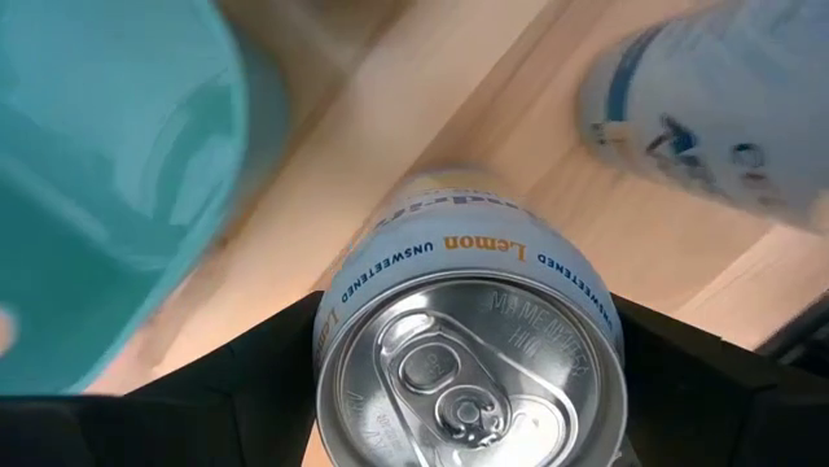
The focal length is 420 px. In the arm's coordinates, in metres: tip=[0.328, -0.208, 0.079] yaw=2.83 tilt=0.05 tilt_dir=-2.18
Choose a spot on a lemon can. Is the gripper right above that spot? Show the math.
Lemon can: at (469, 350)
Where the gripper would land: (456, 310)
Offset right in the picture ≈ -0.002 m
Offset up in the picture ≈ 0.010 m (as if seen from straight overhead; perspective puts the point's pixel below the landing spot)
Picture right, in the arm's axes = (cos(yaw), sin(yaw)) = (cos(2.83), sin(2.83)) = (-0.952, 0.307)
Picture up, in the arm's axes = (-sin(yaw), cos(yaw)) = (-0.307, -0.952)
Move = offset right · picture right + offset up · picture up = -0.002 · (-0.952, 0.307) + 0.010 · (-0.307, -0.952) = (-0.001, -0.010) m
Target = tip + move = (0.328, -0.208) + (-0.001, -0.010) = (0.327, -0.218) m
Distance to move = √((-0.001)² + (-0.010)²) = 0.010 m
Lined up (within 0.02 m)? 0.010 < 0.02, so yes
